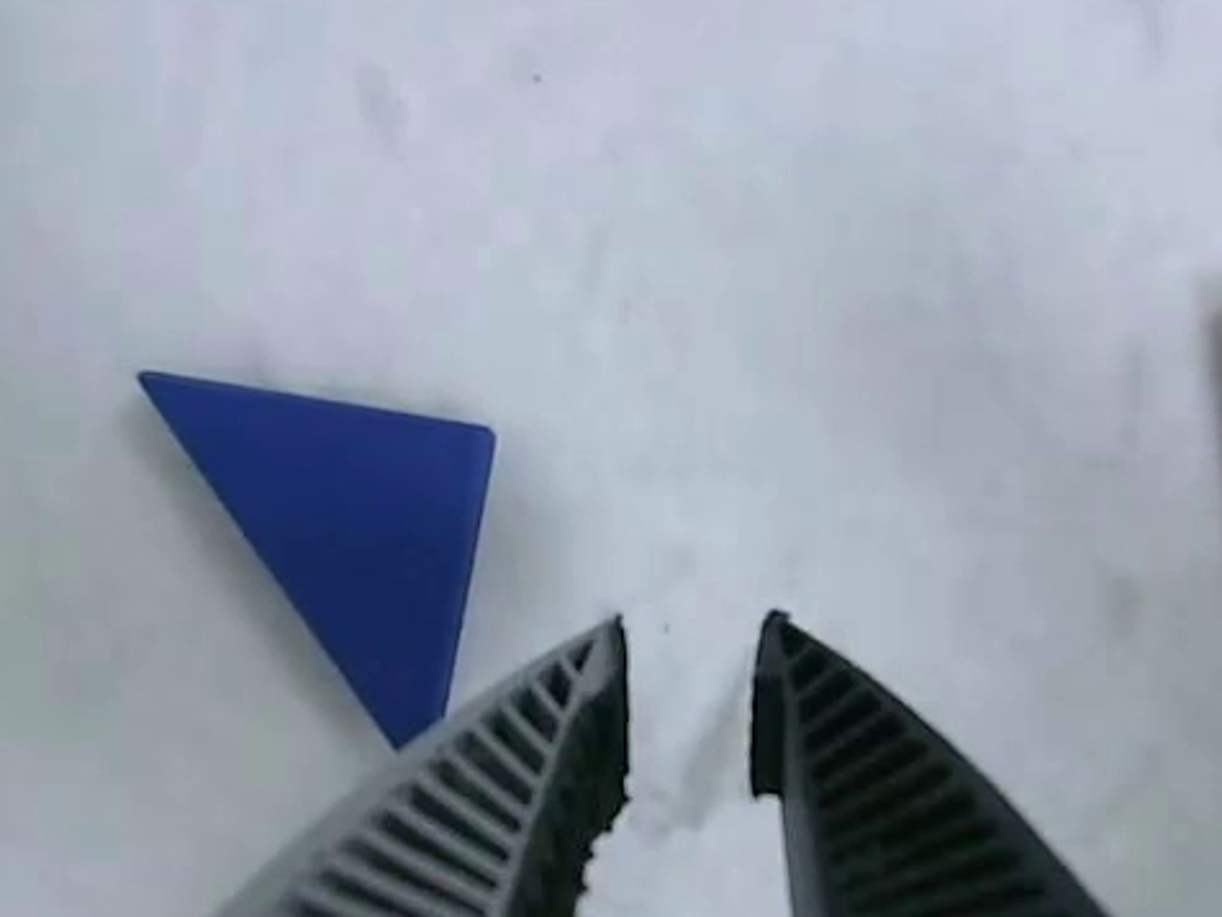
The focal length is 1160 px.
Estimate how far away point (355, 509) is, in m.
0.147
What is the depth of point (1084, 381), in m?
0.160
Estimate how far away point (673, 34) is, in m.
0.161
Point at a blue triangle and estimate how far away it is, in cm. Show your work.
Position in the image: (352, 507)
Edges: (265, 564), (465, 425)
Apparent span = √((465 − 265)² + (564 − 425)²) = 244 px
True span ≈ 3.0 cm
Distance = focal length × true span ÷ apparent span = 1160 × 3.0 ÷ 244 = 14.3 cm
